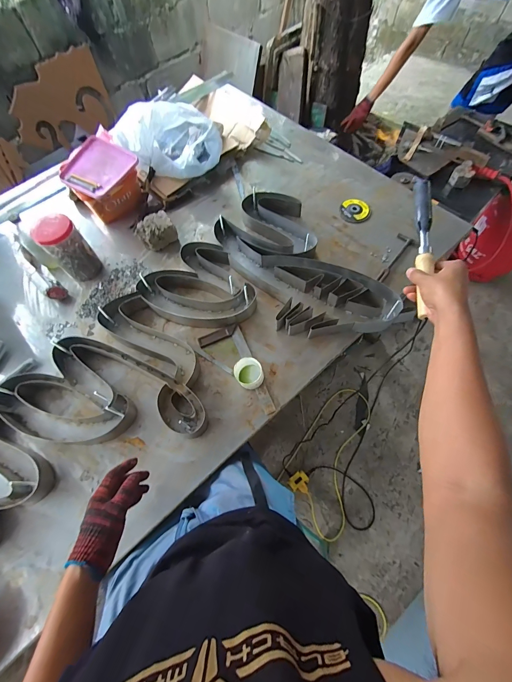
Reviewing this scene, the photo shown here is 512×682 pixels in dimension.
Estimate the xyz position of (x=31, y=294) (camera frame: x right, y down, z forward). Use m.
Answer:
(-0.653, -0.136, 0.894)

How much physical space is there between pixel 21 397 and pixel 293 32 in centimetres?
216.2

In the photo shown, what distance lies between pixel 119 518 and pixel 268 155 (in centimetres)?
118.0

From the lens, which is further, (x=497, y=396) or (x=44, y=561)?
(x=497, y=396)

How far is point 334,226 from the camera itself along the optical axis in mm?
953

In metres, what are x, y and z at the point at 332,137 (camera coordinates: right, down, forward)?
(0.445, -1.184, 1.781)

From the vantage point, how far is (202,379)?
761 millimetres

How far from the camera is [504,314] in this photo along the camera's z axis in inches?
64.04

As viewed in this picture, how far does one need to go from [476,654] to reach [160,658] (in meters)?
0.246

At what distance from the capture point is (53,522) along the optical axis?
647 mm

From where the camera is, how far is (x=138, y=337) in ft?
2.698

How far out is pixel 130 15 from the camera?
1568 millimetres

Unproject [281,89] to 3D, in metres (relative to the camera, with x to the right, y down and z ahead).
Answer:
(0.152, -1.510, 1.837)

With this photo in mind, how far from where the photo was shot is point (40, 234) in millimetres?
784

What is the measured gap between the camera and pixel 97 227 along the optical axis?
106.5 cm

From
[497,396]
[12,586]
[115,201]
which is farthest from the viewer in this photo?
[497,396]

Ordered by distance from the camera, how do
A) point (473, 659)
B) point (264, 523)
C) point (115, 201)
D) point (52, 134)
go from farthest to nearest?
point (52, 134), point (115, 201), point (264, 523), point (473, 659)

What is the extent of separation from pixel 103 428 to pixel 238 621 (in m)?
0.556

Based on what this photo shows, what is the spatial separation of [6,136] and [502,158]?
2.290 meters

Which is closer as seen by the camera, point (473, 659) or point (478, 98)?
point (473, 659)

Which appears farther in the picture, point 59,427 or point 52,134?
point 52,134

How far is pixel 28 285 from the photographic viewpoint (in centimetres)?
91.0

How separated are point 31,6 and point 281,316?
5.983 feet
